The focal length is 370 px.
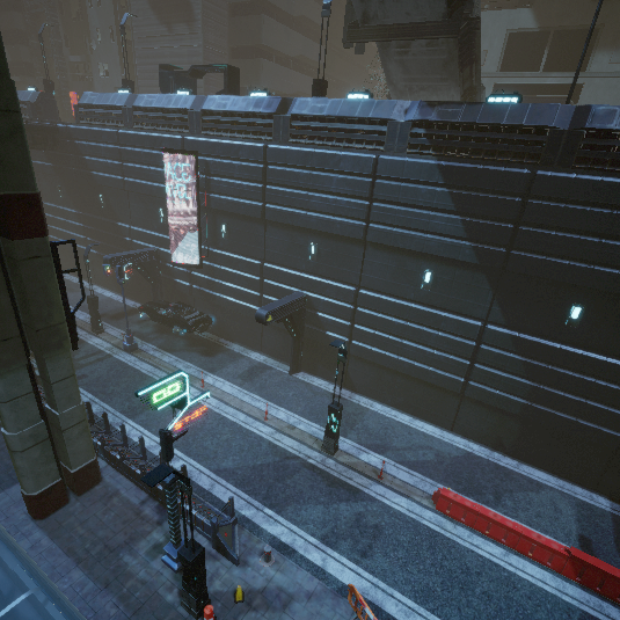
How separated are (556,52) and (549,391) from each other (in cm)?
2579

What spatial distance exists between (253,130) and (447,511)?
64.1 ft

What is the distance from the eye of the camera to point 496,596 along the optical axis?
35.7 feet

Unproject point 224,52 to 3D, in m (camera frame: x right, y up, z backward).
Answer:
(-7.63, 22.90, -34.65)

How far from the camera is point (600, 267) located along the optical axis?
1294cm

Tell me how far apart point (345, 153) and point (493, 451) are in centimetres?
1521

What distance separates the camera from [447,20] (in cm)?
1621

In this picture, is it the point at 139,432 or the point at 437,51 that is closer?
the point at 139,432

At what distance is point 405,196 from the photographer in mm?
15889

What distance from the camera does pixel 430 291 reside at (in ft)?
54.5

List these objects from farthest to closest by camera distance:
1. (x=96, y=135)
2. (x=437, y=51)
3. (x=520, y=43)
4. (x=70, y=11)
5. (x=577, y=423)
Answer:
(x=70, y=11) → (x=520, y=43) → (x=96, y=135) → (x=437, y=51) → (x=577, y=423)

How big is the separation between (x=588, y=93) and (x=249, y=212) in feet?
83.3

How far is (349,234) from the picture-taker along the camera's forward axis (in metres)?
17.8

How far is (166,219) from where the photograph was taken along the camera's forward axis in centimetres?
2481

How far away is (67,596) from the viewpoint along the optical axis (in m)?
10.1

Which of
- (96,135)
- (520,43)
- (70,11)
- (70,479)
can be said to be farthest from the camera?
(70,11)

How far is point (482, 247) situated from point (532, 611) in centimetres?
1228

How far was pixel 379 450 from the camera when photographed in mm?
16349

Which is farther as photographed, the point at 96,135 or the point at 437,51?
the point at 96,135

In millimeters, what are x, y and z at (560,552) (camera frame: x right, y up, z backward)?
(8182, -7919, -11544)

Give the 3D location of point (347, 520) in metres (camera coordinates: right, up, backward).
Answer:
(1.34, -7.60, -12.91)

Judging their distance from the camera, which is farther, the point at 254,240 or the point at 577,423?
the point at 254,240

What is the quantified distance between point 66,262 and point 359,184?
29215mm
